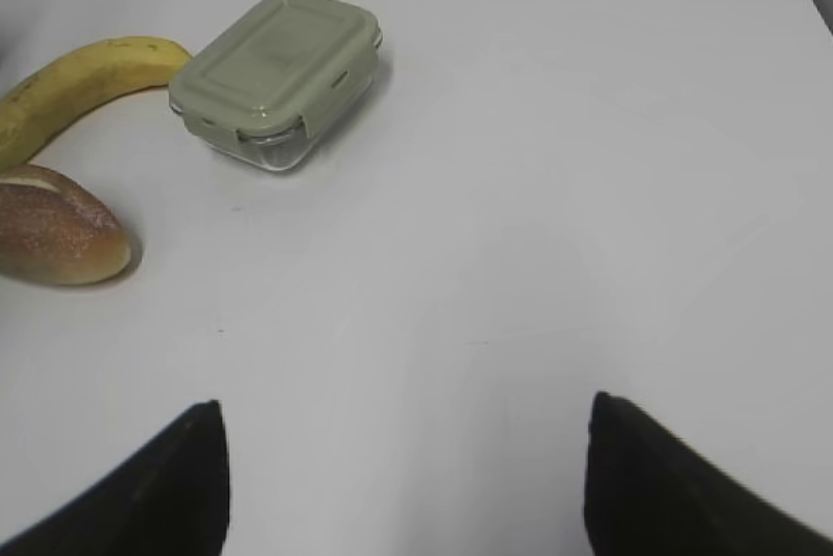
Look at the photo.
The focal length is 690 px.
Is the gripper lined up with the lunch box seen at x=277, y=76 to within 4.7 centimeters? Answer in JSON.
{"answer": false}
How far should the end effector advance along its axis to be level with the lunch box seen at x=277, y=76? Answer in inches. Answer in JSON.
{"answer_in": 15}
